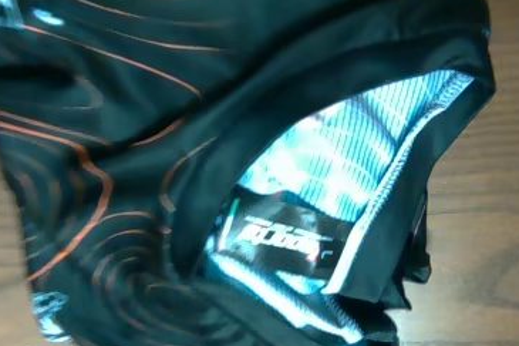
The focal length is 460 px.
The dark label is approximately 30 millimetres in width.
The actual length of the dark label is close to 51 millimetres.
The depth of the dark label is 191 millimetres.
